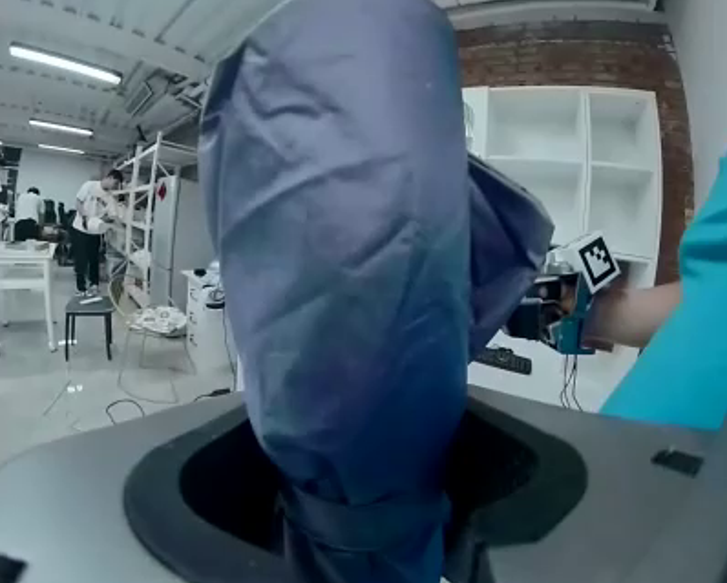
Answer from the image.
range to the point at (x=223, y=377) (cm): 193.4
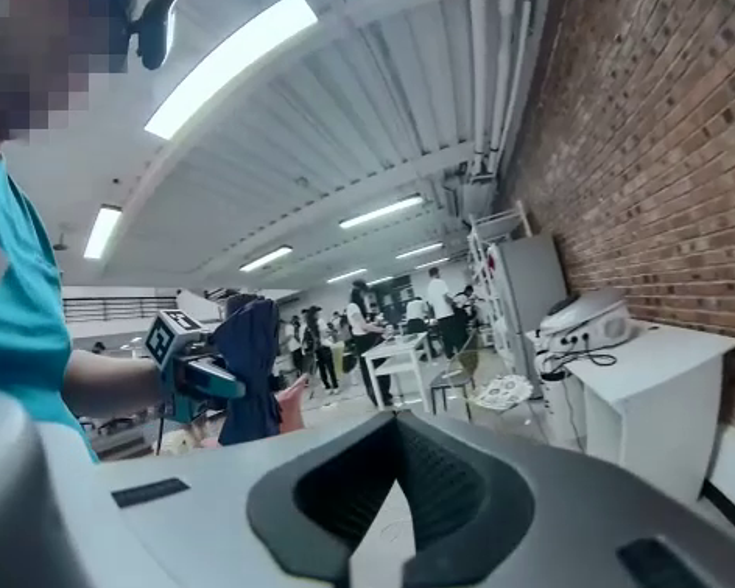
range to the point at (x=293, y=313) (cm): 456.6
